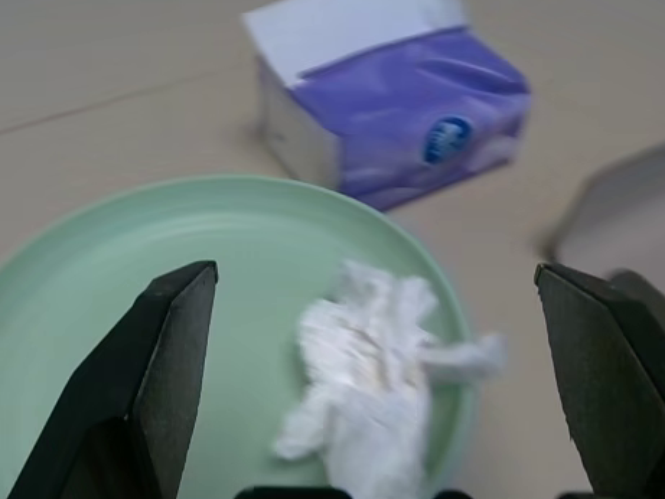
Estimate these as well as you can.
Relative to the camera, the spot at pixel <199, 38> sits at a depth of 45.4 centimetres.
The depth of the crumpled white tissue @ <370, 367> is 17.7 centimetres.
Looking through the camera, the spot at pixel <224, 302> is about 24.4 centimetres away.
Seen from the camera, the spot at pixel <609, 22> lies at a depth of 46.0 centimetres.
